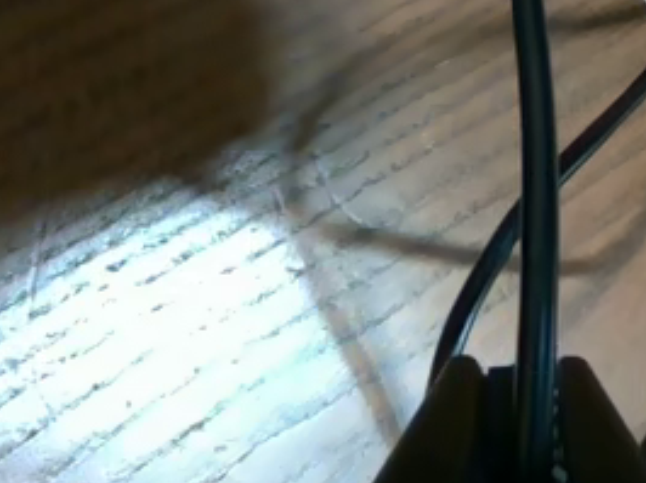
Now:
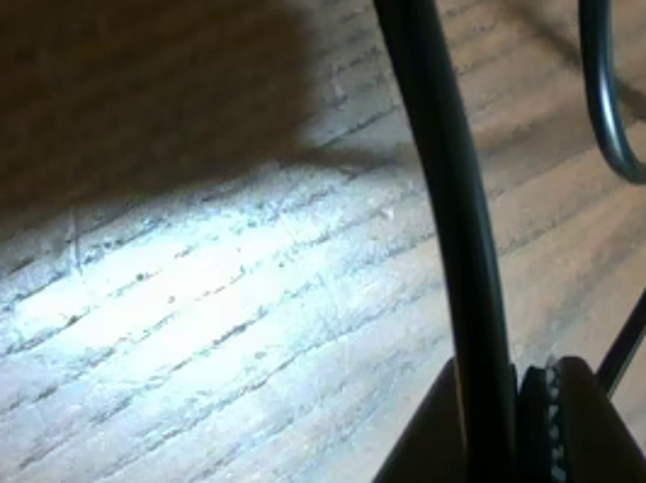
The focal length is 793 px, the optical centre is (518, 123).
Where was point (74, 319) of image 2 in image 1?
[33, 431]
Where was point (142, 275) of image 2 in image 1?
[98, 384]
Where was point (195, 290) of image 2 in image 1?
[151, 393]
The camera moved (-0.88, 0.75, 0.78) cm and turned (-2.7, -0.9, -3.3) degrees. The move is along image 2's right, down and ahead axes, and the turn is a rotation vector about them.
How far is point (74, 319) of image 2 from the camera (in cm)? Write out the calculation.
Same point in image 1: (33, 431)
Lens distortion: too large to triangulate
Estimated depth ≈ 9.8 cm
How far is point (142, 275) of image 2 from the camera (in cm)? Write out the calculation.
Same point in image 1: (98, 384)
Lens distortion: small
Without the rotation = (98, 384) rotated by (2.7, 0.9, 3.3) degrees = (106, 318)
Parallax in y = 318 − 275 = 43 px
Pixels from centre = 318 − 123 = 195 px
Depth = (focal length × move down − pixels from centre × move ahead) / parallax = (793 × 0.75 − 195 × 0.78) / 43 = (594.75 − 152.1) / 43 = 442.65 / 43 = 10.3 cm
